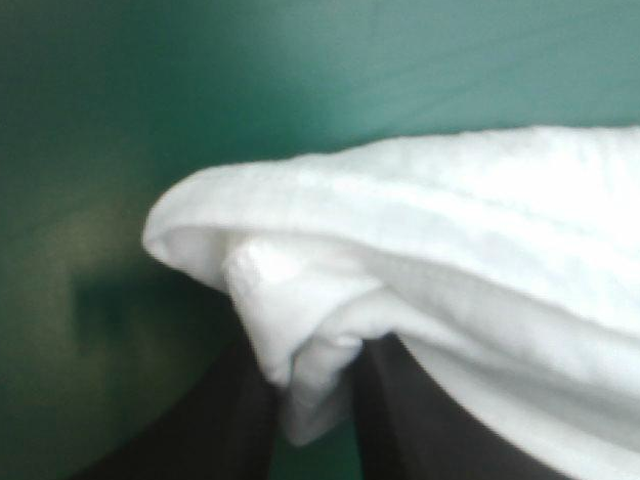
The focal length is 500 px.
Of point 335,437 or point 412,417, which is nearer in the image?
point 412,417

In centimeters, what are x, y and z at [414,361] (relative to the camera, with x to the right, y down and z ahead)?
(1.7, 2.2, 9.4)

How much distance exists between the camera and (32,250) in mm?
112

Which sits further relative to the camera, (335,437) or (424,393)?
(335,437)

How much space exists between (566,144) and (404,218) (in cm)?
4.0

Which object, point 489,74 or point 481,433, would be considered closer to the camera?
point 481,433

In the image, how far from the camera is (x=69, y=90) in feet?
0.35

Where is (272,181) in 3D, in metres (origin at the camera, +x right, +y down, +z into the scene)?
(-0.009, -0.012, 0.101)

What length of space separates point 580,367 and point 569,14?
0.244 feet

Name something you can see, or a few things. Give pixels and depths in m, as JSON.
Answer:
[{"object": "T-shirt", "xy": [329, 334], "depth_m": 0.098}]

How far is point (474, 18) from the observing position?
10.8 cm

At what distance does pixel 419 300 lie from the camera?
0.336 ft

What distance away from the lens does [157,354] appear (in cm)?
11.9

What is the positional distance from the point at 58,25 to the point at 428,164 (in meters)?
0.08

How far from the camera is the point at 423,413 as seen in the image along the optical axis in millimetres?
77

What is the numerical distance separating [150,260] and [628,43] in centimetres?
11.6

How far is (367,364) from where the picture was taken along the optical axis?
0.10m

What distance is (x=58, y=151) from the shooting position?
108 mm
